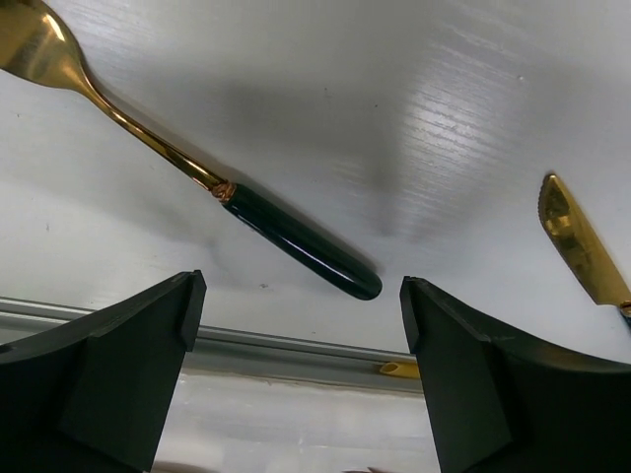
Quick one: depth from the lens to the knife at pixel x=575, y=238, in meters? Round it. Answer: 0.16 m
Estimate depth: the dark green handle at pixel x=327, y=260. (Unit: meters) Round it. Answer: 0.16 m
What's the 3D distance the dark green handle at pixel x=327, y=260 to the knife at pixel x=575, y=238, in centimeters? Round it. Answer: 10 cm
